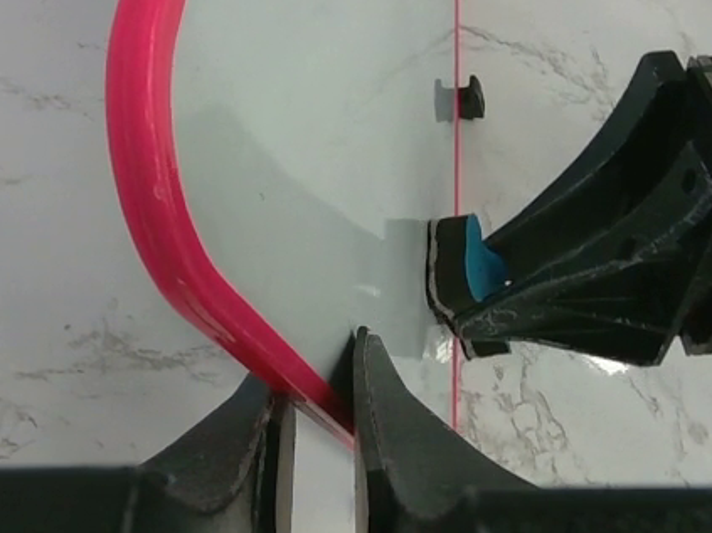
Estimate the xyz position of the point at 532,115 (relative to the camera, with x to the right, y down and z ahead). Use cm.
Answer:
(12.2, -10.5, 46.3)

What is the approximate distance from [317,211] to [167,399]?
0.752 ft

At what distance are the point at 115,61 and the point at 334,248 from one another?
2.92 inches

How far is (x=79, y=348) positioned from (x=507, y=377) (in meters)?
0.231

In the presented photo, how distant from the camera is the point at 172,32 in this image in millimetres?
73

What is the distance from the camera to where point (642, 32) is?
52.6 cm

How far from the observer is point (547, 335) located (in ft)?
0.908

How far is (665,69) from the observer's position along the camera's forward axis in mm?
236

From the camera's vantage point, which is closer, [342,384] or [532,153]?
[342,384]

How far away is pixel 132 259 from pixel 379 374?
0.258 metres

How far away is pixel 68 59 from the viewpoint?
0.392 meters

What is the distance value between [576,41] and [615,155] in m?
0.288

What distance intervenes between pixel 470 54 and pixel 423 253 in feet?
0.869

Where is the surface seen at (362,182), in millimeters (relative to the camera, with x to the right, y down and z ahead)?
(2, -21, 162)

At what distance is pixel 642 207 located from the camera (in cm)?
23.1

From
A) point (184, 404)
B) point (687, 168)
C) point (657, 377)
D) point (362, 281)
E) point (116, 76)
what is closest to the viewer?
point (116, 76)

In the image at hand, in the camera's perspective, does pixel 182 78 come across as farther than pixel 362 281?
No

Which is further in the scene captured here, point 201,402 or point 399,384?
point 201,402

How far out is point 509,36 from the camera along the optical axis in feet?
1.604

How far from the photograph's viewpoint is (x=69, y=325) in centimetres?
32.9

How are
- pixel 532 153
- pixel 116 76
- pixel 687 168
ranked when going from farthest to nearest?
pixel 532 153 > pixel 687 168 > pixel 116 76

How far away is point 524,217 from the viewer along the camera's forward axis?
28.2 centimetres

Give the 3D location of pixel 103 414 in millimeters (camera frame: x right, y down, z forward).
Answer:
(-123, 72, 315)
